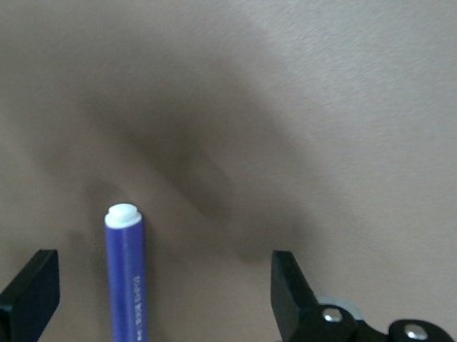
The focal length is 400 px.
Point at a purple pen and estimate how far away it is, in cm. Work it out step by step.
Pixel: (126, 278)
Edge pixels: (109, 280), (145, 278)
Size in pixels = sqrt((145 - 109)^2 + (280 - 278)^2) = 36 px
Physical size: about 1.5 cm
Distance from the camera = focal length * physical size / size in pixels = 400 * 1.5 / 36 = 16.7 cm
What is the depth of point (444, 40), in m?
0.146
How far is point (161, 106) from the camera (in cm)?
16.1
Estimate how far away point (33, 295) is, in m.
0.129
